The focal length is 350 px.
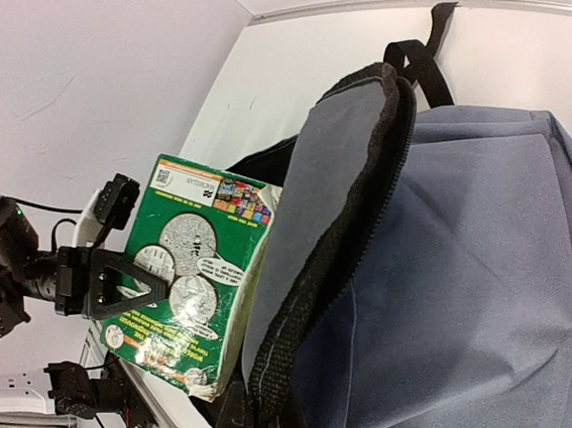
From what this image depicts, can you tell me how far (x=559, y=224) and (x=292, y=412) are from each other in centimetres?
25.5

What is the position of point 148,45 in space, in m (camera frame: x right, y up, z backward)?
(-0.253, 0.317, -0.564)

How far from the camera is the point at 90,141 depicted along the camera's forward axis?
1.788 feet

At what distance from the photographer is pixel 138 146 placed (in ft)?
2.01

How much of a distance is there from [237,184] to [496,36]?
1.140 feet

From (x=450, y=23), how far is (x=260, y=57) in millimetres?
344

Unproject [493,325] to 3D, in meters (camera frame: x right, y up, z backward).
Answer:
(0.149, -0.079, -0.209)

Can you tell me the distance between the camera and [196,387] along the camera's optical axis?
0.889ft

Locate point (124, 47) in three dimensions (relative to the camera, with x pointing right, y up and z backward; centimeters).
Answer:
(-28.9, 30.4, -53.4)

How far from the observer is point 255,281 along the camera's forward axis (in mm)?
288

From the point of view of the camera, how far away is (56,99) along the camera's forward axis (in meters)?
0.48

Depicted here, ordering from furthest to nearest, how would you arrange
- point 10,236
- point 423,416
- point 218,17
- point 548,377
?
1. point 218,17
2. point 10,236
3. point 423,416
4. point 548,377

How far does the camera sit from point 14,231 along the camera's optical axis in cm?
26.7

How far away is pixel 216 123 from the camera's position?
61.1cm

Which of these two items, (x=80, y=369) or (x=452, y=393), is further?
(x=80, y=369)

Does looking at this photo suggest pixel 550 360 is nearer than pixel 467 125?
Yes

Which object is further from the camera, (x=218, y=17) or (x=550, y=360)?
(x=218, y=17)

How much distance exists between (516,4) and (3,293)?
68.4 cm

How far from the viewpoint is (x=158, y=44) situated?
576 mm

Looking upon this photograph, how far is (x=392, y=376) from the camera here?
23.9 cm

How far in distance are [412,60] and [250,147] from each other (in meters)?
0.27

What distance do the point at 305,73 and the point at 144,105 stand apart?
0.31 metres

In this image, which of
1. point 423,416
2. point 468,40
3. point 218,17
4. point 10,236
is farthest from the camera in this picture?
point 218,17
